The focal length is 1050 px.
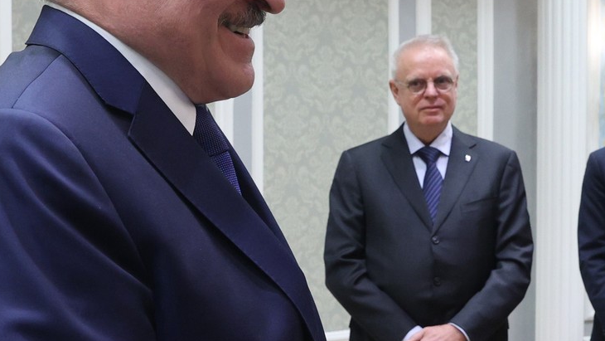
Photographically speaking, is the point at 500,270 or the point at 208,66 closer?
the point at 208,66

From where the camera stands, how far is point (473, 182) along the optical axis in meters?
3.83

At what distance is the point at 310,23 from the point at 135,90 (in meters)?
4.04

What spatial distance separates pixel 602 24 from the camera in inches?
235

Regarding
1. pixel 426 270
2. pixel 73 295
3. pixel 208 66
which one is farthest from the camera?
pixel 426 270

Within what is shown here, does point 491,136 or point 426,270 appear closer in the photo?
point 426,270

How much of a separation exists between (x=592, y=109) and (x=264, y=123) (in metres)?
1.94

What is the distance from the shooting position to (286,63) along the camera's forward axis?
526cm

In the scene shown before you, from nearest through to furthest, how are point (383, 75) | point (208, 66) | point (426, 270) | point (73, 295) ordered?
point (73, 295) → point (208, 66) → point (426, 270) → point (383, 75)

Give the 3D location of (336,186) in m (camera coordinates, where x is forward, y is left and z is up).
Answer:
(3.96, -0.13, -0.06)

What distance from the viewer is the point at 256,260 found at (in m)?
1.32

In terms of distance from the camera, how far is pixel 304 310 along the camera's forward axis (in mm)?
1360

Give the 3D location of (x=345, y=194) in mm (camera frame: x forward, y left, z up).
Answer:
(3897, -159, -89)

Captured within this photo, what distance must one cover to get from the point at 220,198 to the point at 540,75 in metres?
4.57

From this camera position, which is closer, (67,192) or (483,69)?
(67,192)

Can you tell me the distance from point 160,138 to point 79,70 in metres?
0.13

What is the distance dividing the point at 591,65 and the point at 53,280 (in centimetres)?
513

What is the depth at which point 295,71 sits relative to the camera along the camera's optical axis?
17.4 feet

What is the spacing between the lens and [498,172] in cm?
386

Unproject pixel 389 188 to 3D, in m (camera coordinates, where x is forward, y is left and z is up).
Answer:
(3.86, -0.32, -0.07)

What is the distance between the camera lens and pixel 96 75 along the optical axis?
133 centimetres

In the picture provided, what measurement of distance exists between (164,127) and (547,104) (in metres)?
4.51

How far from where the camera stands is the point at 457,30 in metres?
5.70
